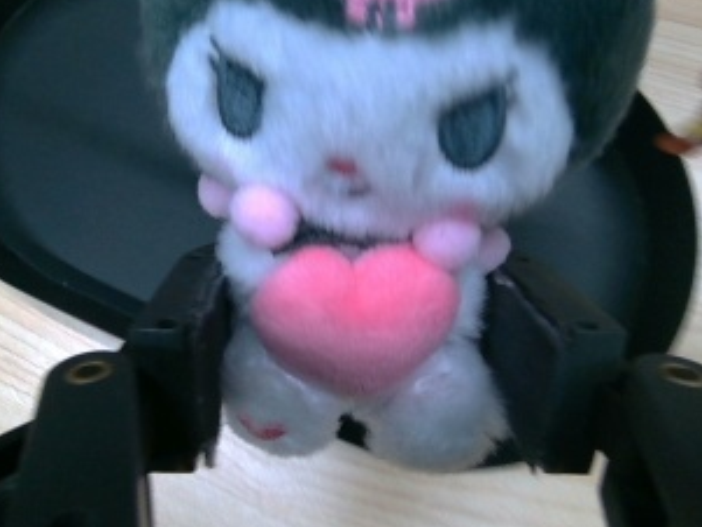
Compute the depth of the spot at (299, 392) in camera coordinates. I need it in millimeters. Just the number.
87
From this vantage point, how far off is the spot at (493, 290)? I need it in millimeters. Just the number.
95
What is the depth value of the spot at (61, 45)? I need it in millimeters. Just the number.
213
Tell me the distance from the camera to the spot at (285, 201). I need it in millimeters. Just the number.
76
